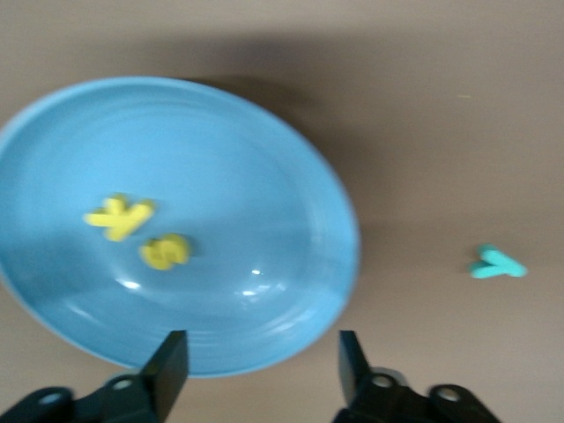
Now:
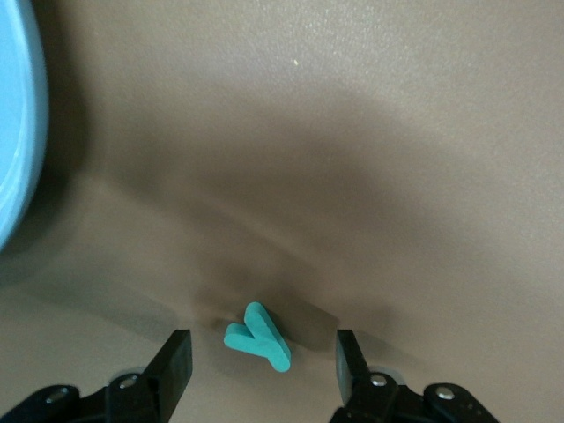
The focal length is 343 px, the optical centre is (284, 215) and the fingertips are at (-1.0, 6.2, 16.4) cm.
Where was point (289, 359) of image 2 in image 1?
[526, 267]
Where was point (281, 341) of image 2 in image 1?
[514, 258]
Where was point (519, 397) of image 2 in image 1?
out of view
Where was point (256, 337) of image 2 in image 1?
[496, 264]
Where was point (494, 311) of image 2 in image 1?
out of view
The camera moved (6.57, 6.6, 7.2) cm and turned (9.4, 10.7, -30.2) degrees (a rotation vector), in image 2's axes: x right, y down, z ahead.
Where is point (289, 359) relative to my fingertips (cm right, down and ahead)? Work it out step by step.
Same point in image 1: (526, 267)
Lens distortion: small
Without the rotation = (526, 267) rotated by (-9.4, -10.7, 30.2) degrees = (386, 413)
Shift in x = 386 - 289 = 97 px
Pixels from centre = 386 - 284 = 102 px
Depth = (focal length · move right - pixels from centre · move ahead) / shift = (343 · 6.57 - 102 · 7.2) / 97 = (2253.51 - 734.4) / 97 = 1519.11 / 97 = 15.7 cm
Right of the camera = (x - centre x) · depth / focal length = (289 - 284) · 15.7 / 343 = 0.2 cm
Down from the camera = (y - centre y) · depth / focal length = (359 - 215) · 15.7 / 343 = 6.6 cm
Offset = (right, down, depth) - fingertips = (0.2, 6.6, 15.7) - (-1.0, 6.2, 16.4) = (1.2, 0.4, -0.7) cm
Between the fingers? yes
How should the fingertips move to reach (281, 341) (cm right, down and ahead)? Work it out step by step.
Same point in image 1: (514, 258)
Lens distortion: small
Without the rotation = (514, 258) rotated by (-9.4, -10.7, 30.2) degrees = (380, 400)
Shift in x = 380 - 281 = 99 px
Pixels from centre = 380 - 284 = 96 px
Depth = (focal length · move right - pixels from centre · move ahead) / shift = (343 · 6.57 - 96 · 7.2) / 99 = (2253.51 - 691.2) / 99 = 1562.31 / 99 = 15.8 cm
Right of the camera = (x - centre x) · depth / focal length = (281 - 284) · 15.8 / 343 = -0.1 cm
Down from the camera = (y - centre y) · depth / focal length = (341 - 215) · 15.8 / 343 = 5.8 cm
Offset = (right, down, depth) - fingertips = (-0.1, 5.8, 15.8) - (-1.0, 6.2, 16.4) = (0.9, -0.4, -0.6) cm
Between the fingers? yes
